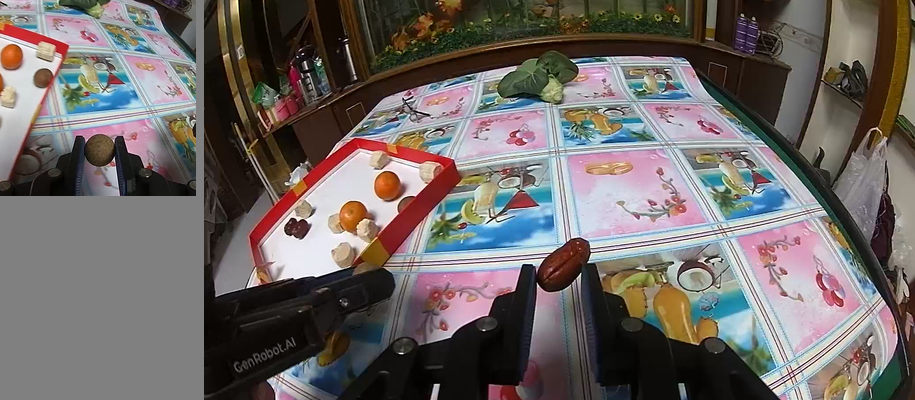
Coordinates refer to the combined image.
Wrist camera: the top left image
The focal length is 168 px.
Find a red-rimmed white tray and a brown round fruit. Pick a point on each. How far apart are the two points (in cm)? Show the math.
Red-rimmed white tray: pixel (47, 92), depth ≈ 19.4 cm
Brown round fruit: pixel (42, 77), depth ≈ 18.8 cm
Offset in the image plane ≈ 1.8 cm
Depth offset = 19.4 - 18.8 = 0.6 cm
Distance = √(offset in the image plane² + depth offset²) = √(1.8² + 0.6²) = 1.9 cm
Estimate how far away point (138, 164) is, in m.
0.089
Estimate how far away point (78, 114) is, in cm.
19.7
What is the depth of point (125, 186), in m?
0.072
